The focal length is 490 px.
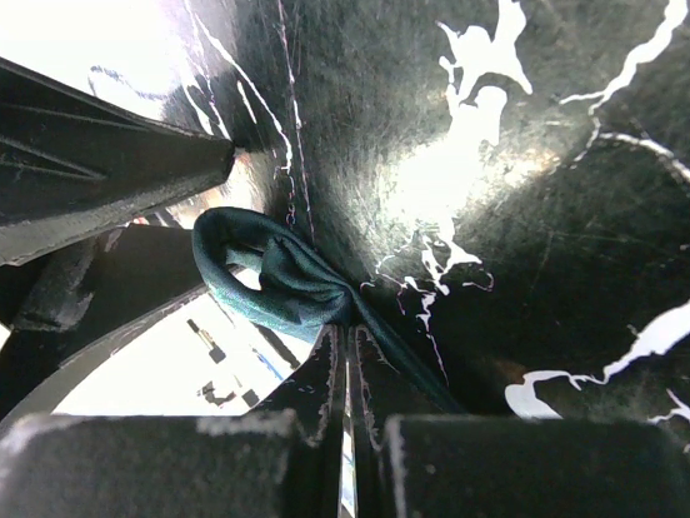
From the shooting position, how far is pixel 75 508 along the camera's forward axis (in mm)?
31

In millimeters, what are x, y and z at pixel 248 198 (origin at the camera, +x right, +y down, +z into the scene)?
(-34, -21, 175)

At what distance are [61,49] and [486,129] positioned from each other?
337 millimetres

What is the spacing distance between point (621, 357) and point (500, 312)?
22mm

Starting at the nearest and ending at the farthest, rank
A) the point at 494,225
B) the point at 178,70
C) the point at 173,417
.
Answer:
the point at 173,417
the point at 494,225
the point at 178,70

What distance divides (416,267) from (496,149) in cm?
4.2

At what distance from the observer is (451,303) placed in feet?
0.33

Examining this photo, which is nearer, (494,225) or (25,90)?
(494,225)

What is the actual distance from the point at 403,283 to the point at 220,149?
7.1 cm

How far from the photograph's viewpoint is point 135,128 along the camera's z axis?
5.55 inches

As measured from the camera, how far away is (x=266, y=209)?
164mm

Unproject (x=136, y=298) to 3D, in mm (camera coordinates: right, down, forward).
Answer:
(-72, 14, 171)

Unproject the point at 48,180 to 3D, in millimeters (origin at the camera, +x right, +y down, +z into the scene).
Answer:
(-78, -20, 129)

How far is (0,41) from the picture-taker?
2.001ft

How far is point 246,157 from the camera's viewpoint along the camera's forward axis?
14.8cm

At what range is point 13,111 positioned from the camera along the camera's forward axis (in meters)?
0.14

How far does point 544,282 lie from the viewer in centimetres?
7.3

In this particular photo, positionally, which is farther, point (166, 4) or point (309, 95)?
point (166, 4)

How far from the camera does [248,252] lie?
0.16 meters

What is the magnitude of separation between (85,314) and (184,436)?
0.500 ft

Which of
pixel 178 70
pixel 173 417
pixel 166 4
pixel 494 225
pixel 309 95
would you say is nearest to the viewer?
pixel 173 417

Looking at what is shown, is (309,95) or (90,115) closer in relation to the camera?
(309,95)

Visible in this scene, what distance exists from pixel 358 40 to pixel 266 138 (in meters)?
0.06
